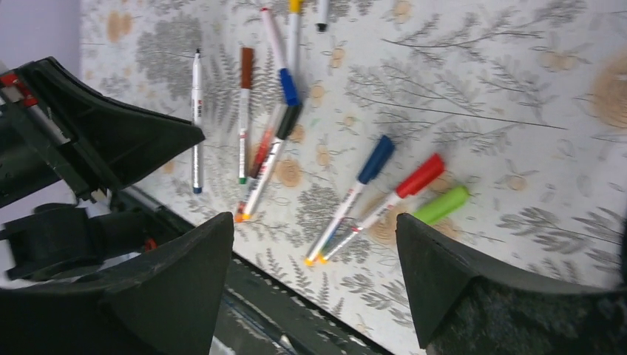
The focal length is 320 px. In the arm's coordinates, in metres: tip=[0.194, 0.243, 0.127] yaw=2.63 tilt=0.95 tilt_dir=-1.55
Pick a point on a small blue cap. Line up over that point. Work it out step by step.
Small blue cap: at (288, 85)
Going straight down, the gripper lands at: (403, 190)
Offset right in the picture: about -0.101 m
Offset up in the picture: about 0.086 m
Picture right, in the arm's axes = (cos(yaw), sin(yaw)) = (cos(2.63), sin(2.63)) = (-0.872, 0.490)
Picture up, in the arm's axes = (-sin(yaw), cos(yaw)) = (-0.490, -0.872)
Move = offset right * picture right + offset up * picture up = -0.101 * (-0.872, 0.490) + 0.086 * (-0.490, -0.872) = (0.046, -0.124) m
Target = tip + move = (0.194, 0.243) + (0.046, -0.124) = (0.240, 0.119) m
Length of the move = sqrt(0.046^2 + (-0.124)^2) = 0.132 m
Lined up already (within 0.02 m)? 0.132 >= 0.02, so no
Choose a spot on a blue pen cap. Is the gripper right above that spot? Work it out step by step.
Blue pen cap: at (384, 149)
Going straight down, the gripper lands at: (403, 190)
Offset right in the picture: about -0.016 m
Offset up in the picture: about 0.031 m
Picture right, in the arm's axes = (cos(yaw), sin(yaw)) = (cos(2.63), sin(2.63)) = (-0.872, 0.490)
Picture up, in the arm's axes = (-sin(yaw), cos(yaw)) = (-0.490, -0.872)
Move = offset right * picture right + offset up * picture up = -0.016 * (-0.872, 0.490) + 0.031 * (-0.490, -0.872) = (-0.001, -0.035) m
Target = tip + move = (0.194, 0.243) + (-0.001, -0.035) = (0.193, 0.208) m
Length of the move = sqrt((-0.001)^2 + (-0.035)^2) = 0.035 m
Lined up (within 0.02 m)? 0.035 >= 0.02, so no
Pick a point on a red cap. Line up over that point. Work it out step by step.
Red cap: at (429, 170)
Going straight down, the gripper lands at: (403, 190)
Offset right in the picture: about 0.018 m
Offset up in the picture: about 0.016 m
Picture right, in the arm's axes = (cos(yaw), sin(yaw)) = (cos(2.63), sin(2.63)) = (-0.872, 0.490)
Picture up, in the arm's axes = (-sin(yaw), cos(yaw)) = (-0.490, -0.872)
Move = offset right * picture right + offset up * picture up = 0.018 * (-0.872, 0.490) + 0.016 * (-0.490, -0.872) = (-0.024, -0.005) m
Target = tip + move = (0.194, 0.243) + (-0.024, -0.005) = (0.170, 0.238) m
Length of the move = sqrt((-0.024)^2 + (-0.005)^2) = 0.025 m
Lined up already (within 0.02 m)? 0.025 >= 0.02, so no
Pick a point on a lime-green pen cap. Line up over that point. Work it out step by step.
Lime-green pen cap: at (451, 200)
Going straight down, the gripper lands at: (403, 190)
Offset right in the picture: about 0.033 m
Offset up in the picture: about -0.004 m
Picture right, in the arm's axes = (cos(yaw), sin(yaw)) = (cos(2.63), sin(2.63)) = (-0.872, 0.490)
Picture up, in the arm's axes = (-sin(yaw), cos(yaw)) = (-0.490, -0.872)
Move = offset right * picture right + offset up * picture up = 0.033 * (-0.872, 0.490) + (-0.004) * (-0.490, -0.872) = (-0.027, 0.020) m
Target = tip + move = (0.194, 0.243) + (-0.027, 0.020) = (0.167, 0.263) m
Length of the move = sqrt((-0.027)^2 + 0.020^2) = 0.034 m
Lined up already (within 0.02 m)? 0.034 >= 0.02, so no
